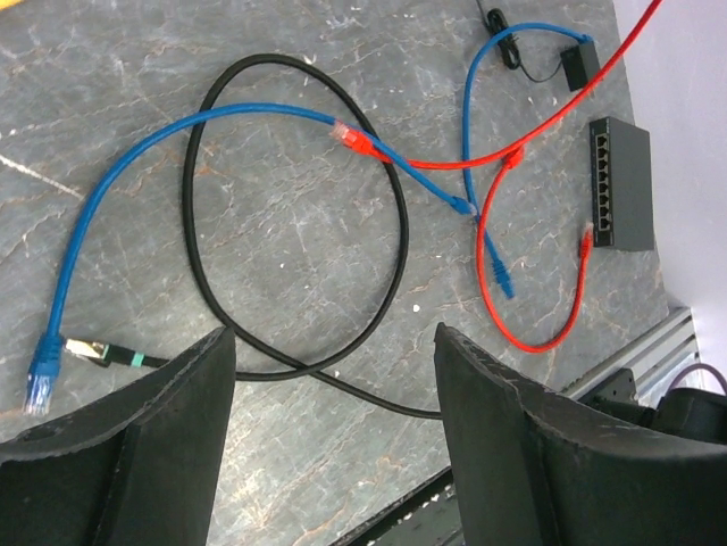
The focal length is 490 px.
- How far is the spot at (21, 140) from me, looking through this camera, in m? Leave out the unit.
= 0.272
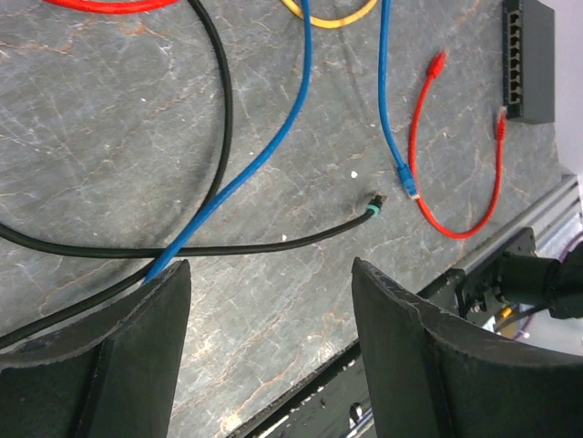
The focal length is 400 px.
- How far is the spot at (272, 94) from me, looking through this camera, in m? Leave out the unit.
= 0.317
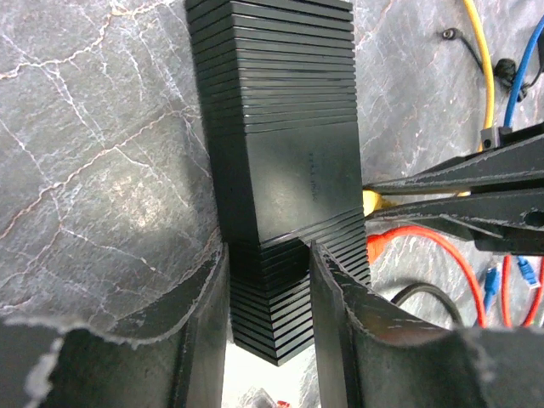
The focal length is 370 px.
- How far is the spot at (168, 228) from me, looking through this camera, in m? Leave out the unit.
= 0.138
